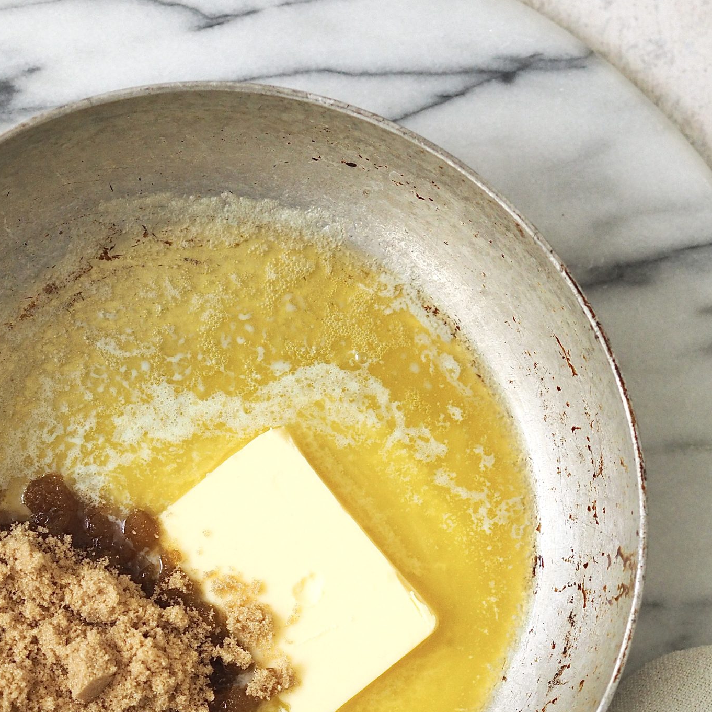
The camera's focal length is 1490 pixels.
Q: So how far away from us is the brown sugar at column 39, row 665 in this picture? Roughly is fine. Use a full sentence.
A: The z-distance from the camera to the brown sugar at column 39, row 665 is 0.37m.
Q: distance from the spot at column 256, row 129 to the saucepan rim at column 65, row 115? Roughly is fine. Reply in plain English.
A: Straight-line distance, the spot at column 256, row 129 to the saucepan rim at column 65, row 115: 0.05m.
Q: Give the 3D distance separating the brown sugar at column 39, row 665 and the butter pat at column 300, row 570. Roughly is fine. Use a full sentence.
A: The vector from the brown sugar at column 39, row 665 to the butter pat at column 300, row 570 has a length of 0.07m.
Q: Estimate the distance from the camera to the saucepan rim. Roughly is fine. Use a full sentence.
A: The z-distance from the camera to the saucepan rim is 0.36m.
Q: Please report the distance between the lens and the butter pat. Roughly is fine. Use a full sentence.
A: The butter pat has a depth from the camera of 0.38m.
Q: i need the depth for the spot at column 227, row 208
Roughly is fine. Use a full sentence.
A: The camera sees the spot at column 227, row 208 at a depth of 0.41m.
